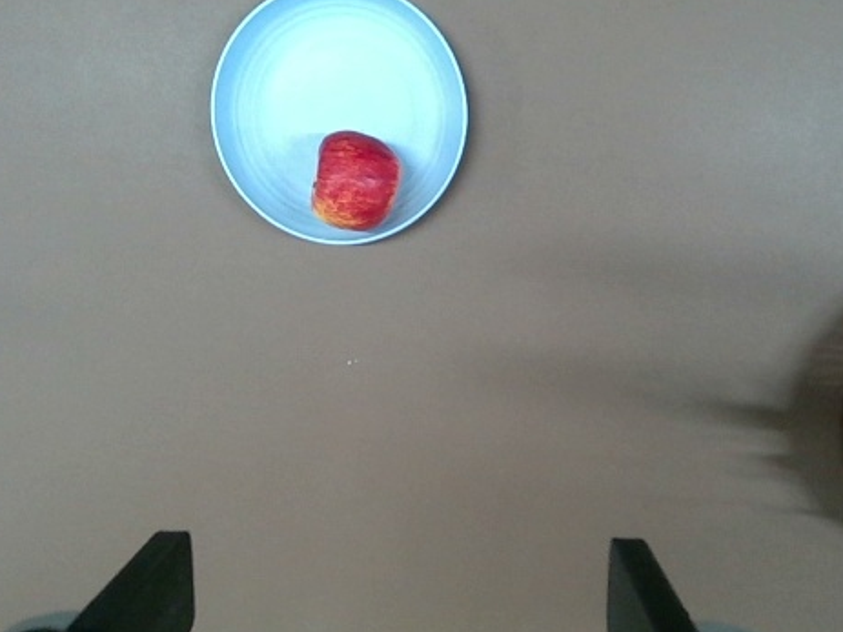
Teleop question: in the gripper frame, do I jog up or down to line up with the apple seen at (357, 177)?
Go up.
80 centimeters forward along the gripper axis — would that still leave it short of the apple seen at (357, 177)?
No.
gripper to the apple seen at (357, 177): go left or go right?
Going by the photo, left.
